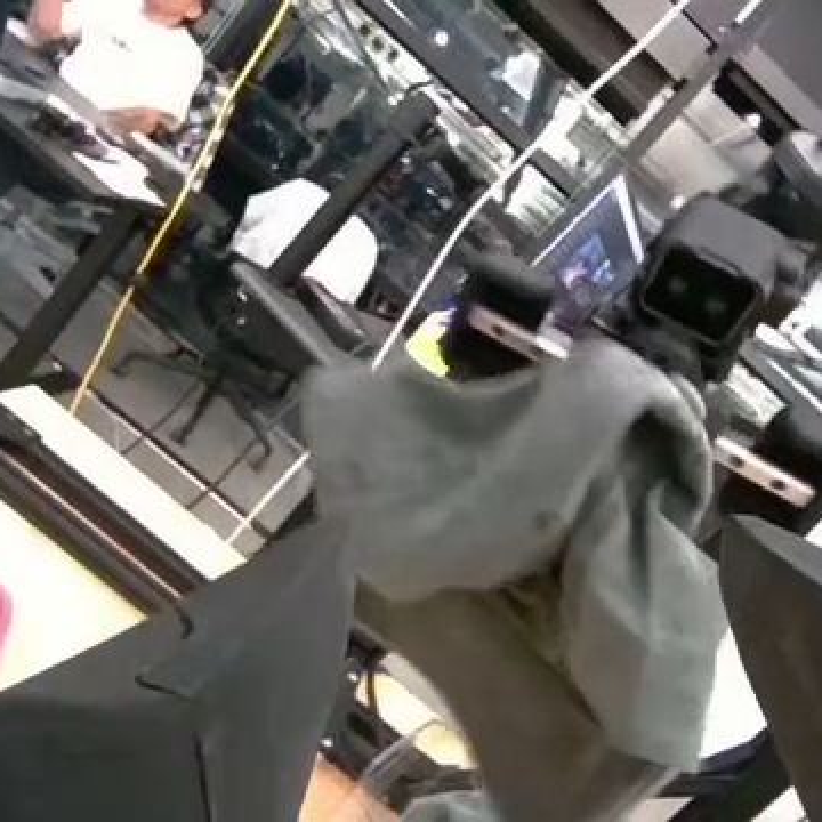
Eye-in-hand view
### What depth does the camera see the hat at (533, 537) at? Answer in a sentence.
Relative to the camera, the hat at (533, 537) sits at a depth of 24.8 cm.

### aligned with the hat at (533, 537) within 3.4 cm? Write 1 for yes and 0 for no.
0

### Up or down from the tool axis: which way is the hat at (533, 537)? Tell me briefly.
It's down.

